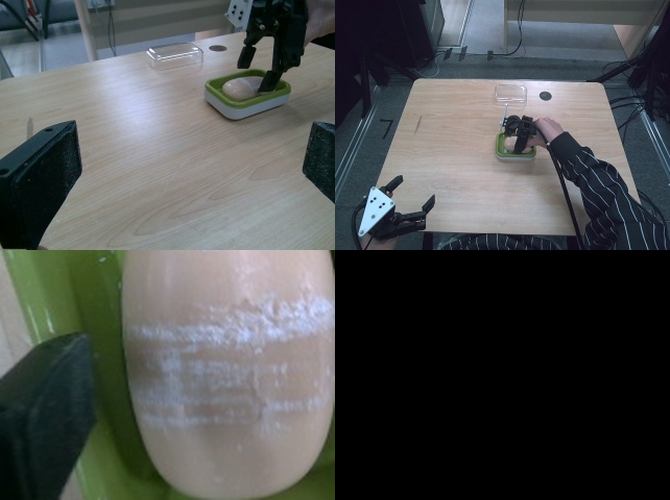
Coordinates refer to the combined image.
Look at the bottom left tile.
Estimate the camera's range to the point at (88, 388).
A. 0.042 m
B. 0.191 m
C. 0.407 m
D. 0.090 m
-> D
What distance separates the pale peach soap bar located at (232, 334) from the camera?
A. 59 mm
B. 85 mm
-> B
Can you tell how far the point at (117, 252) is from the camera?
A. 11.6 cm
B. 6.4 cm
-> A
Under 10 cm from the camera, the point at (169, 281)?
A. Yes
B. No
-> A
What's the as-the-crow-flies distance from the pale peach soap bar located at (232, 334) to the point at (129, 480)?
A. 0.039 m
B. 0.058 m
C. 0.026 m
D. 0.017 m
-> B
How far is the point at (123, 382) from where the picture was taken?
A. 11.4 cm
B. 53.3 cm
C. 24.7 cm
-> A
